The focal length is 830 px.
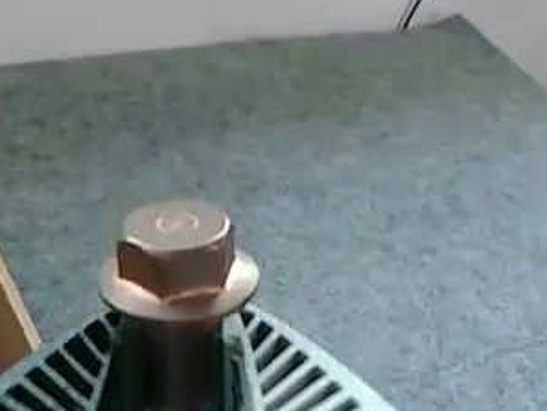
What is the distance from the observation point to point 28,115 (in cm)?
46.6

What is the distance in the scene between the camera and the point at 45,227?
15.69 inches

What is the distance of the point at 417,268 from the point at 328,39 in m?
0.263

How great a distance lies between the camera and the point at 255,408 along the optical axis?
0.323 feet

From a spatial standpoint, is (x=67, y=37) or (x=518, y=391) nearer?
(x=518, y=391)

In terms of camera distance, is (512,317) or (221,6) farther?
(221,6)

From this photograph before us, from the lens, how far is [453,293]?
45.3cm

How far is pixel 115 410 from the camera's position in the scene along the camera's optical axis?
10.9 centimetres

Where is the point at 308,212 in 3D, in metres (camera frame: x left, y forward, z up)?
(-0.020, 0.473, -0.004)

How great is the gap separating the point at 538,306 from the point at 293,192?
146mm

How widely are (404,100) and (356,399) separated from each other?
533mm

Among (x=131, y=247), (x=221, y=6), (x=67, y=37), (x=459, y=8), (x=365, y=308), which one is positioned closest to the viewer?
(x=131, y=247)

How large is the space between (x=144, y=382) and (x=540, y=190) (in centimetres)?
49.1

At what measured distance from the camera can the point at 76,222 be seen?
408 mm

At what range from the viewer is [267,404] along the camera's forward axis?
98 millimetres

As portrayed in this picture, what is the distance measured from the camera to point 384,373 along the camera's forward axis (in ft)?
1.280

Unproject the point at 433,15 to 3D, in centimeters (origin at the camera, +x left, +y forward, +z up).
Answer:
(-13.6, 72.1, 16.2)

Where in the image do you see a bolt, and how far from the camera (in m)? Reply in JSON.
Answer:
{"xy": [177, 260], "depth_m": 0.104}
